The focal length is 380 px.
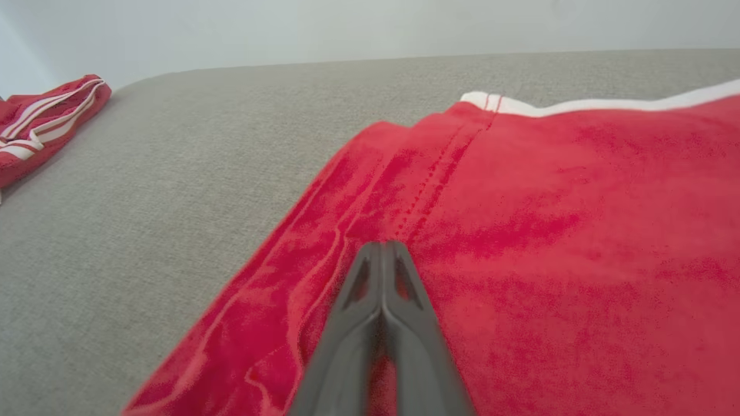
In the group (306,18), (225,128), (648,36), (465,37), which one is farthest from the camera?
(306,18)

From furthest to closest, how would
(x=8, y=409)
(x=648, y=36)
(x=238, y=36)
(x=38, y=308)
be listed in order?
(x=238, y=36) → (x=648, y=36) → (x=38, y=308) → (x=8, y=409)

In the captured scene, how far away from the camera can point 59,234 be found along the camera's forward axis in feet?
0.794

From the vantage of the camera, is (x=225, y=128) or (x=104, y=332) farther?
(x=225, y=128)

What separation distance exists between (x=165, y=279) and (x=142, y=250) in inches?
1.29

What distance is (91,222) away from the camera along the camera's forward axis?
0.239 meters

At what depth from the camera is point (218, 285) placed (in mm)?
166

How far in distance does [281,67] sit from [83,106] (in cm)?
21.5

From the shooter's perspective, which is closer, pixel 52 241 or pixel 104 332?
pixel 104 332

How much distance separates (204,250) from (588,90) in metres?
0.223

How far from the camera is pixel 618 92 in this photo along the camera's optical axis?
0.203 m

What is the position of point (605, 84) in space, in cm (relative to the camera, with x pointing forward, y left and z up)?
(21.4, -13.7, 7.3)

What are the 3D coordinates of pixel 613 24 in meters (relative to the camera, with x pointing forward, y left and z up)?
(0.390, -0.257, 0.195)

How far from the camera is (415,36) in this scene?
19.56 inches

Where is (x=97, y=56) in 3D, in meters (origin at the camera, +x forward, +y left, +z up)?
(0.825, 0.560, 0.311)

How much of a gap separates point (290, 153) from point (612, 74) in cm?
19.8

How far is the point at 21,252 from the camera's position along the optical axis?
0.242 m

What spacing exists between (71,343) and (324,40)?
1.627 ft

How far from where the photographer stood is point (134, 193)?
248 millimetres

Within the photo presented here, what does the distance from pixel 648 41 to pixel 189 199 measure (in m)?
0.461

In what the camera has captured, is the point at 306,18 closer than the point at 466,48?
No

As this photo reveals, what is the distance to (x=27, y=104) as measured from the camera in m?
0.415

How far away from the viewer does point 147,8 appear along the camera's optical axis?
67.8 cm
